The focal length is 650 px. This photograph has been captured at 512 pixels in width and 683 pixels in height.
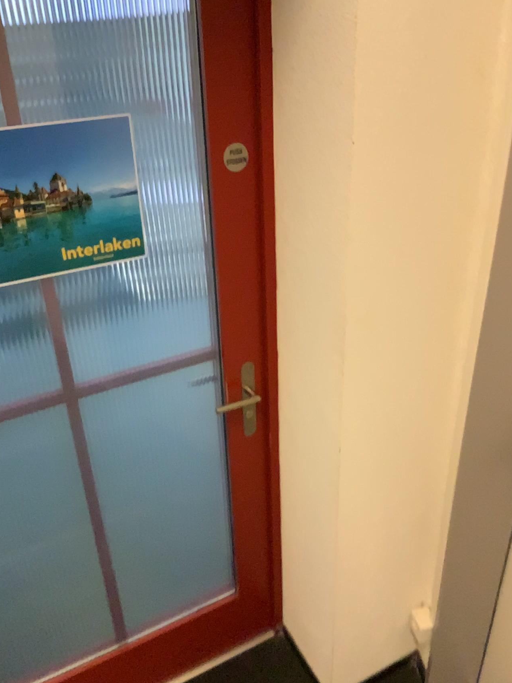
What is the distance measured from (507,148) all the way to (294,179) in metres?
0.42

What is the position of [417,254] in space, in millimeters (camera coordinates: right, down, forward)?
(334, -180, 1336)

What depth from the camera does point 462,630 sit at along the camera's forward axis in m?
1.83

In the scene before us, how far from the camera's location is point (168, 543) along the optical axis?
1.82 m

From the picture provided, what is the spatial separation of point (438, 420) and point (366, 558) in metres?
0.43

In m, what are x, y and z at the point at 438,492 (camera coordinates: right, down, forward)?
(0.49, 0.40, 1.71)

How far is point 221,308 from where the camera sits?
5.08 feet

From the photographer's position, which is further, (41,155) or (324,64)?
(41,155)

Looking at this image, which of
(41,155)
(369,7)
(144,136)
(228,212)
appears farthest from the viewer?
(228,212)

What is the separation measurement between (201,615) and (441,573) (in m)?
0.75

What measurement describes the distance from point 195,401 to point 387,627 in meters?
0.92

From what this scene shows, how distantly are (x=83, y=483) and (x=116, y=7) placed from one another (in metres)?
1.10

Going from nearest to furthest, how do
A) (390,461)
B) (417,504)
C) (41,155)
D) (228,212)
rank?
(41,155) → (228,212) → (390,461) → (417,504)

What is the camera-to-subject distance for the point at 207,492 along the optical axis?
1848 mm

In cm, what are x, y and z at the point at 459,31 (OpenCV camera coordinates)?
(36, -55, 116)

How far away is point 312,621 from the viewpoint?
1908 millimetres

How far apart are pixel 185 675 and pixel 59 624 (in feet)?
1.72

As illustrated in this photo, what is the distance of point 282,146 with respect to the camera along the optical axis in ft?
4.53

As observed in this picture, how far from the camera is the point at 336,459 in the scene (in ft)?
5.02

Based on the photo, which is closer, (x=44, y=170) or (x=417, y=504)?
(x=44, y=170)

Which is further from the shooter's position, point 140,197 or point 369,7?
point 140,197

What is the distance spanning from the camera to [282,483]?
183 cm

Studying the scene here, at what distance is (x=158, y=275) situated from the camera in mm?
2781
